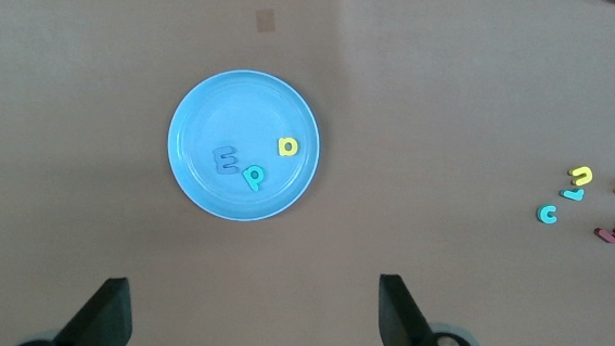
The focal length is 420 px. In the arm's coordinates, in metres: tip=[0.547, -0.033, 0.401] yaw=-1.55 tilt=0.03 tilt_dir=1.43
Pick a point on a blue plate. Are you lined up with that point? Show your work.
Blue plate: pixel (226, 104)
Spot straight below the gripper: (283, 146)
Offset right in the picture ~ -0.075 m
Offset up in the picture ~ 0.058 m
Picture right, in the arm's axes = (cos(yaw), sin(yaw)) = (cos(-1.55), sin(-1.55)) = (0.021, -1.000)
Picture up, in the arm's axes = (-sin(yaw), cos(yaw)) = (1.000, 0.021)
Move = offset right * picture right + offset up * picture up = -0.075 * (0.021, -1.000) + 0.058 * (1.000, 0.021) = (0.056, 0.076) m
New position = tip + move = (0.547, -0.033) + (0.056, 0.076) = (0.603, 0.043) m
Length of the move = sqrt(0.056**2 + 0.076**2) = 0.094 m
Lined up (within 0.02 m)? 0.094 >= 0.02, so no
